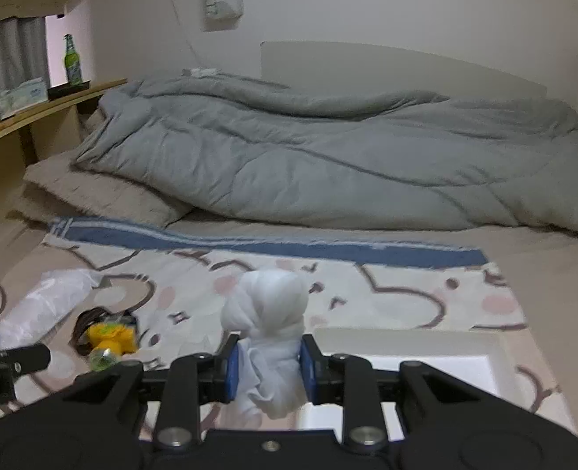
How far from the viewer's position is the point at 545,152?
0.747 meters

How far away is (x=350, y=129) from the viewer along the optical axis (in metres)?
0.837

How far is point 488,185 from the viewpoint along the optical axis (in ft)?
2.247

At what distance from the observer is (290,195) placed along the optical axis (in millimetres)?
716

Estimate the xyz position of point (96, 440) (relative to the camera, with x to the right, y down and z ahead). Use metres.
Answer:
(-0.036, 0.038, 0.045)

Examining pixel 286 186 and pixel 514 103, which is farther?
pixel 514 103

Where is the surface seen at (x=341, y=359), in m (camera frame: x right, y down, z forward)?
(0.016, 0.038, 0.094)

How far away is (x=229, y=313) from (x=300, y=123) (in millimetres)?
819

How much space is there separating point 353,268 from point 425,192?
0.975ft

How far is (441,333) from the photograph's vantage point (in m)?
0.388

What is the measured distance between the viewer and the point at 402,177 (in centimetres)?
71.1

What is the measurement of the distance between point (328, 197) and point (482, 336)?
43.4 cm

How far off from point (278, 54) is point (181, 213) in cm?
69.6

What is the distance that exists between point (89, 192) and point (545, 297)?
0.996m

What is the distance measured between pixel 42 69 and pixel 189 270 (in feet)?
3.899

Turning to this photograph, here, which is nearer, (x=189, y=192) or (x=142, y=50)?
(x=189, y=192)

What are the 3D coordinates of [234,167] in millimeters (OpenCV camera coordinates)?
(-124, -156, 734)

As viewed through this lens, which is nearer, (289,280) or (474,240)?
(289,280)

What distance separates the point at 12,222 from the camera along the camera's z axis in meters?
0.684

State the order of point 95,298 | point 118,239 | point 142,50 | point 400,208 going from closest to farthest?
1. point 95,298
2. point 118,239
3. point 400,208
4. point 142,50

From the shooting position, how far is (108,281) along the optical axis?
21.29 inches

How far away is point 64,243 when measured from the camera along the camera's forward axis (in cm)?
60.7

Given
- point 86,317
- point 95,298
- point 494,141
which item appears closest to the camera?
point 86,317
